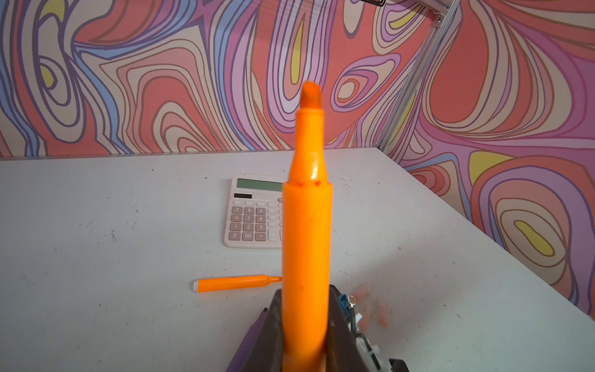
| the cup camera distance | not in frame |
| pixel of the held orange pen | [306, 225] |
